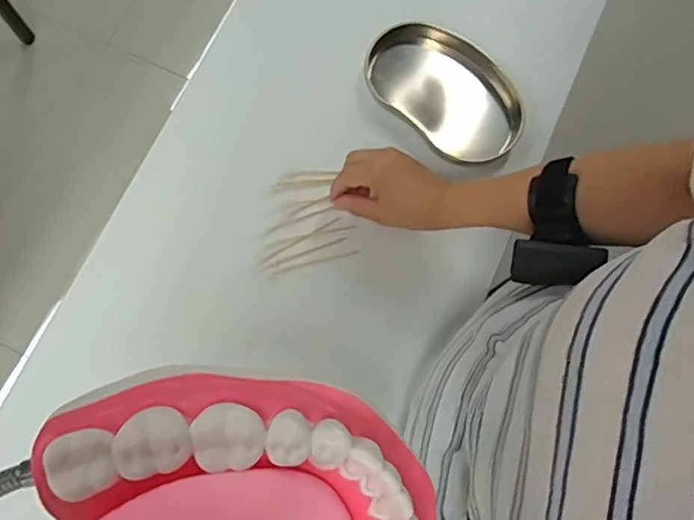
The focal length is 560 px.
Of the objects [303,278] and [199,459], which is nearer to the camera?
[199,459]

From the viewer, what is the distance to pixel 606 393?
0.248 m

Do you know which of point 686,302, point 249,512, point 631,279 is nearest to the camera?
point 249,512

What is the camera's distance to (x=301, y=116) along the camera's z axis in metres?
0.643

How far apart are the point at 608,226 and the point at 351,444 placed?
1.051 feet

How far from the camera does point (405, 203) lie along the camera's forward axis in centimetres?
53.6

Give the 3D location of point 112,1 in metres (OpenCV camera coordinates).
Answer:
(-0.994, -1.094, 2.319)

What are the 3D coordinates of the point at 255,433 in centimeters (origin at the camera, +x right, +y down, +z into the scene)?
(-3.4, 6.5, 20.7)

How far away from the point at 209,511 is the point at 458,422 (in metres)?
0.275

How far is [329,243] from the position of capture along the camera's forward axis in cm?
59.6

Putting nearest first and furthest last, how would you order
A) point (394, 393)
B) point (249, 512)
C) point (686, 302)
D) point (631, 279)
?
point (249, 512) → point (686, 302) → point (631, 279) → point (394, 393)

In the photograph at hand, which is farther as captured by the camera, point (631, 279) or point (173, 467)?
point (631, 279)

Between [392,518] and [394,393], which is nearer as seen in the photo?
[392,518]

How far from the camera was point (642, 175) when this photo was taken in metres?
0.407

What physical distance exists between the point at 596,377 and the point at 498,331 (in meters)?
0.200

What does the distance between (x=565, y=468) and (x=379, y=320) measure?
330 millimetres

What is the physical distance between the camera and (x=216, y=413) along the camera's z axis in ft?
0.680

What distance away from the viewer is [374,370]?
0.555 m

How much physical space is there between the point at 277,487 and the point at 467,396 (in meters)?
0.262

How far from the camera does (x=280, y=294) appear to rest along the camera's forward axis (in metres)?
0.574

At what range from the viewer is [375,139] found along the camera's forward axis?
2.089ft

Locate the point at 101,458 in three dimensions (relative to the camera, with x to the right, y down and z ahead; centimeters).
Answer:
(-9.0, 7.3, 20.0)

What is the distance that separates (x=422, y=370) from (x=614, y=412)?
321 mm
